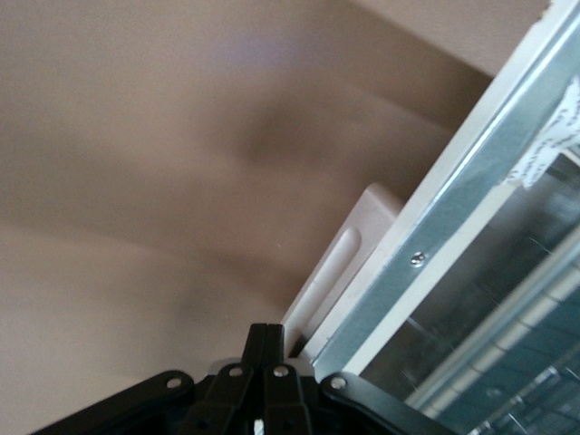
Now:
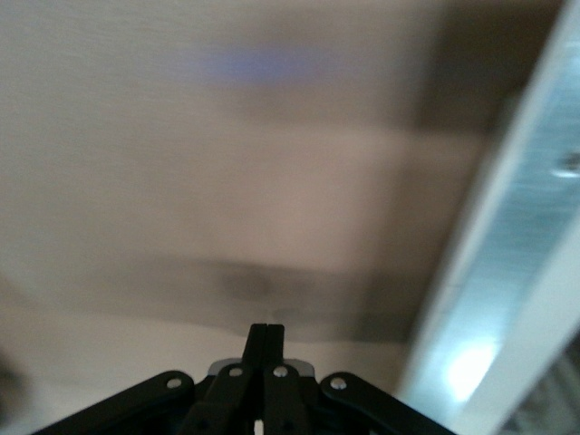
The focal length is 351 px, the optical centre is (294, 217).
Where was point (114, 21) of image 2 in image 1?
[104, 19]
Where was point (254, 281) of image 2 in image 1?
[149, 223]
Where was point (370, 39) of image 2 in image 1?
[262, 87]
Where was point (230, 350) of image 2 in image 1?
[112, 279]
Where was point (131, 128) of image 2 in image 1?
[91, 88]
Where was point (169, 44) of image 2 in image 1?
[138, 46]
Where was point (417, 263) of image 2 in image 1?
[264, 231]
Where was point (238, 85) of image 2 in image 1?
[177, 86]
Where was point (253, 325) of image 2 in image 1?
on the gripper
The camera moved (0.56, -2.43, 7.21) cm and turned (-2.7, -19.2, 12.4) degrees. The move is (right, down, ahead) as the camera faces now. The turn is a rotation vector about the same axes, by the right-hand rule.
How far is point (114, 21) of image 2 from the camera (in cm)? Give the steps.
Match in image 1: (104, 19)
Lens distortion: small
With the camera's turn undone = (104, 19) rotated by (2.7, 19.2, -12.4) degrees = (199, 53)
Parallax in x = 199 - 114 = 85 px
Pixels from centre = 199 - 294 = -95 px
Depth = (focal length × move right - pixels from centre × move ahead) / parallax = (351 × 0.56 - (-95) × 7.21) / 85 = (196.56 - (-684.95)) / 85 = 881.51 / 85 = 10.4 cm
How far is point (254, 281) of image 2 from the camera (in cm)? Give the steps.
Match in image 1: (149, 223)
Lens distortion: small
With the camera's turn undone = (149, 223) rotated by (2.7, 19.2, -12.4) degrees = (276, 223)
Parallax in y = 223 - 281 = -58 px
Pixels from centre = 223 - 217 = 6 px
Depth = (focal length × move down - pixels from centre × move ahead) / parallax = (351 × (-2.43) - 6 × 7.21) / (-58) = (-852.93 - 43.26) / (-58) = -896.19 / (-58) = 15.5 cm
